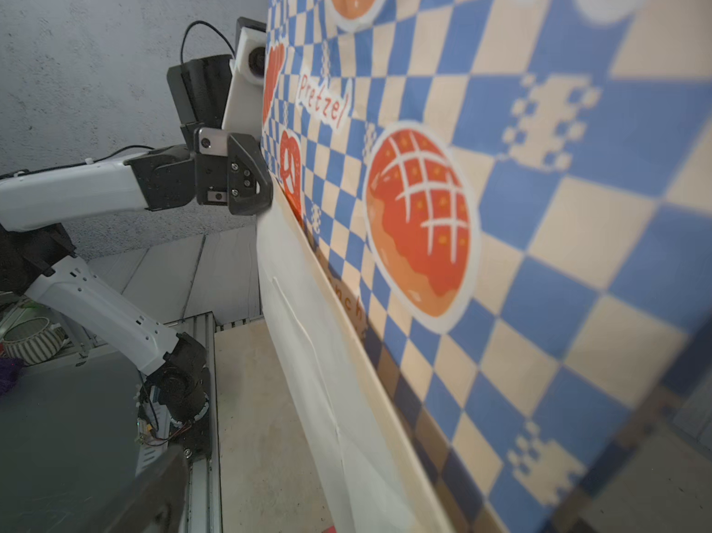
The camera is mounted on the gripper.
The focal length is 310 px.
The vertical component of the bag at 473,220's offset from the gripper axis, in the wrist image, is 7 cm up.
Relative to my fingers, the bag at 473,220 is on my right.
